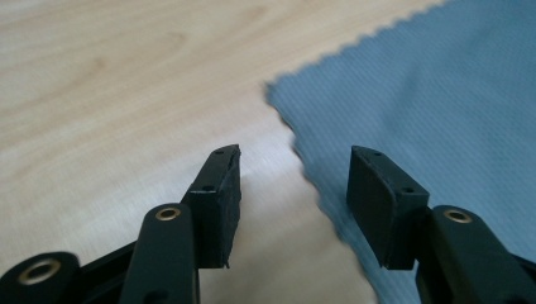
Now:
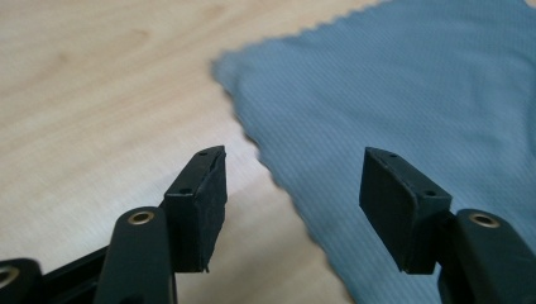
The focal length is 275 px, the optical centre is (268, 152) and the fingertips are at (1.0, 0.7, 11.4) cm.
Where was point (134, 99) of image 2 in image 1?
[169, 108]
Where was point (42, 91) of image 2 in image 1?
[77, 98]
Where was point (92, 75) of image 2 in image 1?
[128, 82]
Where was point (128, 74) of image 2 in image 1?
[163, 80]
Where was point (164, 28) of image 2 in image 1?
[202, 31]
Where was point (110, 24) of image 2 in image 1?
[147, 27]
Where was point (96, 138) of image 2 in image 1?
[129, 150]
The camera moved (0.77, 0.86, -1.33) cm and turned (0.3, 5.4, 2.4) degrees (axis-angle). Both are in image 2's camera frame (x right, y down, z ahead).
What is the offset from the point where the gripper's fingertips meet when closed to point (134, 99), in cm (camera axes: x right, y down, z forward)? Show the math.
In image 1: (169, 108)
Lens distortion: small
With the camera's turn undone = (169, 108) rotated by (-0.3, -5.4, -2.4) degrees = (137, 113)
Disparity in y = 113 − 99 = 14 px
Pixels from centre = 113 − 152 = -39 px
Depth = (focal length × move down − pixels from centre × move ahead) ÷ disparity = (275 × 0.86 − (-39) × (-1.33)) ÷ 14 = (236.5 − 51.87) ÷ 14 = 184.63 ÷ 14 = 13.2 cm
Right of the camera = (x − centre x) × depth ÷ focal length = (134 − 268) × 13.2 ÷ 275 = -6.4 cm
Down from the camera = (y − centre y) × depth ÷ focal length = (99 − 152) × 13.2 ÷ 275 = -2.5 cm
From the fingertips = (right, down, depth) − fingertips = (-6.4, -2.5, 13.2) − (1.0, 0.7, 11.4) = (-7.4, -3.2, 1.8) cm
Would closing now pinch that exact spot? no
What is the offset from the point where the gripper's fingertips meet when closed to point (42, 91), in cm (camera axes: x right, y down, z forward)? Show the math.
In image 1: (77, 98)
Lens distortion: small
With the camera's turn undone = (77, 98) rotated by (-0.3, -5.4, -2.4) degrees = (34, 105)
Disparity in y = 105 − 91 = 14 px
Pixels from centre = 105 − 152 = -47 px
Depth = (focal length × move down − pixels from centre × move ahead) ÷ disparity = (275 × 0.86 − (-47) × (-1.33)) ÷ 14 = (236.5 − 62.51) ÷ 14 = 173.99 ÷ 14 = 12.4 cm
Right of the camera = (x − centre x) × depth ÷ focal length = (42 − 268) × 12.4 ÷ 275 = -10.2 cm
Down from the camera = (y − centre y) × depth ÷ focal length = (91 − 152) × 12.4 ÷ 275 = -2.8 cm
From the fingertips = (right, down, depth) − fingertips = (-10.2, -2.8, 12.4) − (1.0, 0.7, 11.4) = (-11.2, -3.5, 1.0) cm
Would closing now pinch that exact spot? no
